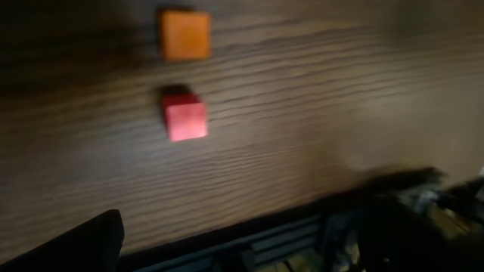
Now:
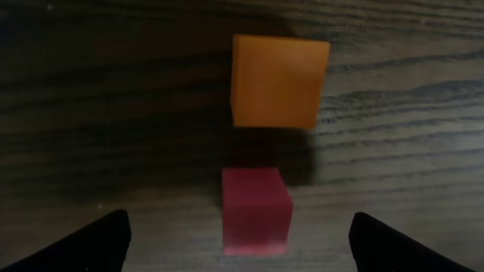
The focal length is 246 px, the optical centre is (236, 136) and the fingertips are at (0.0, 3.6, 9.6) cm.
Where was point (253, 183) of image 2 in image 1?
[182, 98]
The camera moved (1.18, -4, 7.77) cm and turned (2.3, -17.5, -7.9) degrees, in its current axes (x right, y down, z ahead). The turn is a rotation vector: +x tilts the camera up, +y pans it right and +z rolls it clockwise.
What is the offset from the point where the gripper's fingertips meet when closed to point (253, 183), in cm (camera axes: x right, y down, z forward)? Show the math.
Match in image 1: (182, 98)
Lens distortion: small
Without the rotation = (182, 98) rotated by (-2.3, 17.5, 7.9) degrees = (263, 107)
Parallax in y = 107 − 183 = -76 px
Pixels from centre = 107 − 136 = -29 px
Depth = (focal length × move down − pixels from centre × move ahead) / parallax = (246 × (-4) − (-29) × 7.77) / (-76) = (-984 − (-225.33)) / (-76) = -758.67 / (-76) = 10.0 cm
Right of the camera = (x − centre x) × depth / focal length = (253 − 236) × 10.0 / 246 = 0.7 cm
Down from the camera = (y − centre y) × depth / focal length = (183 − 136) × 10.0 / 246 = 1.9 cm
Offset = (right, down, depth) − fingertips = (0.7, 1.9, 10.0) − (0.0, 3.6, 9.6) = (0.7, -1.7, 0.4) cm
Would the fingertips close on that exact spot? maybe
